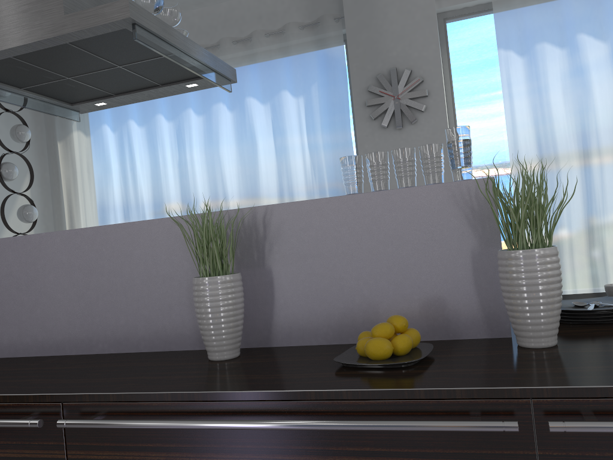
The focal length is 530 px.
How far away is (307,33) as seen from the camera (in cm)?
474

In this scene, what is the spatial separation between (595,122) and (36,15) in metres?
3.83

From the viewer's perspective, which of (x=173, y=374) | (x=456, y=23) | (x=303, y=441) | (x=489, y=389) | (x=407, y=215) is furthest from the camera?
(x=456, y=23)

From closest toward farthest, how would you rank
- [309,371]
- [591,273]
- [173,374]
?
1. [309,371]
2. [173,374]
3. [591,273]

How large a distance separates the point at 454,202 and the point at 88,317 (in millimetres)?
1303

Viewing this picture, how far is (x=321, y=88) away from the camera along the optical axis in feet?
15.4

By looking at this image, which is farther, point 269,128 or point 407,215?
point 269,128

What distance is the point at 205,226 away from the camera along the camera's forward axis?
161 centimetres

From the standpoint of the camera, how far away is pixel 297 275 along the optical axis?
165 centimetres

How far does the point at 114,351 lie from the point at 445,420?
4.04 feet

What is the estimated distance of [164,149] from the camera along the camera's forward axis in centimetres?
517

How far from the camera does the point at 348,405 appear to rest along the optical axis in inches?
44.1

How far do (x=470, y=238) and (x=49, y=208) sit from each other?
204 inches

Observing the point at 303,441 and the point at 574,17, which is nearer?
the point at 303,441

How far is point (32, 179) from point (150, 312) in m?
3.38

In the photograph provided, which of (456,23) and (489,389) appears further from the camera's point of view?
(456,23)

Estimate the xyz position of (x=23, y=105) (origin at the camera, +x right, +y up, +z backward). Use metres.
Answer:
(-1.39, 0.61, -2.61)

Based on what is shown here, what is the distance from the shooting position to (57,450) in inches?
52.8

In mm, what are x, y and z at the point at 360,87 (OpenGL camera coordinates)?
(458, 1202, -4487)

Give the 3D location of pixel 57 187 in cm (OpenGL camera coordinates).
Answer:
(-260, 45, -554)

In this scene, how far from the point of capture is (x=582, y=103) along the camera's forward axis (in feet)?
13.3

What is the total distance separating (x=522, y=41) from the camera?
13.6 feet

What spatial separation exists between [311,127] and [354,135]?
400mm
